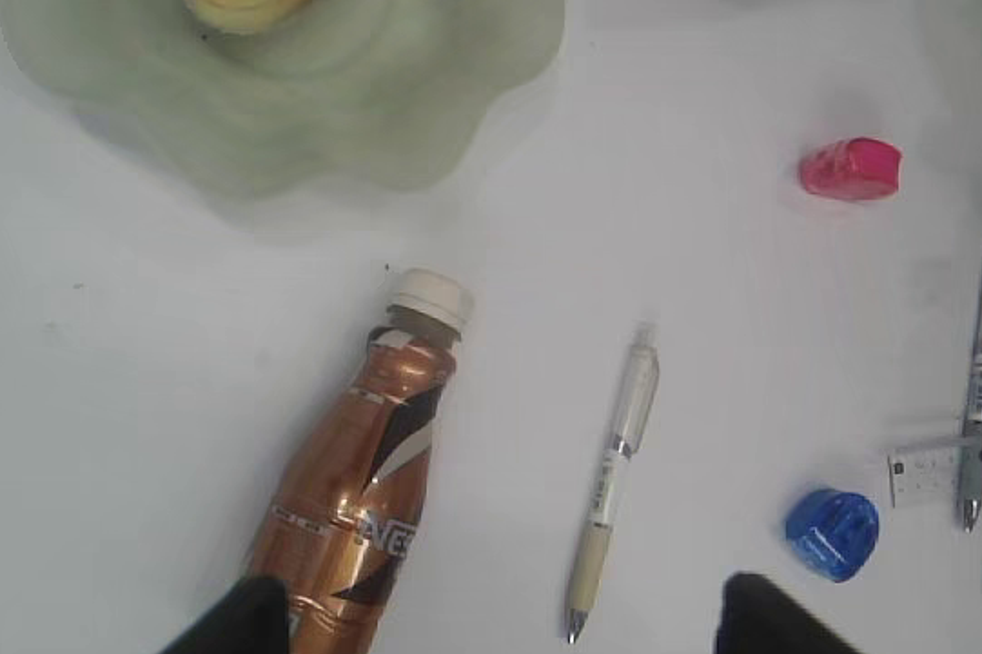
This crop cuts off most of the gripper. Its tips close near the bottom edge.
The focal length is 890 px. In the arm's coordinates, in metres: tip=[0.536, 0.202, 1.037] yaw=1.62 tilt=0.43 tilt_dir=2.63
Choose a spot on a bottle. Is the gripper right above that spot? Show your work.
Bottle: pixel (334, 535)
Where the gripper would land: (357, 487)
Gap right in the picture: about -0.008 m
Gap up in the picture: about -0.017 m
Picture right, in the arm's axes = (cos(yaw), sin(yaw)) = (cos(1.62), sin(1.62)) = (-0.049, 0.999)
Picture up, in the arm's axes = (-sin(yaw), cos(yaw)) = (-0.999, -0.049)
Move = gap right * picture right + gap up * picture up = -0.008 * (-0.049, 0.999) + (-0.017) * (-0.999, -0.049) = (0.017, -0.007) m
Target = tip + move = (0.536, 0.202) + (0.017, -0.007) = (0.553, 0.195) m
Distance to move = sqrt(0.017^2 + (-0.007)^2) = 0.018 m
Lined up (within 0.02 m)? 0.018 < 0.02, so yes
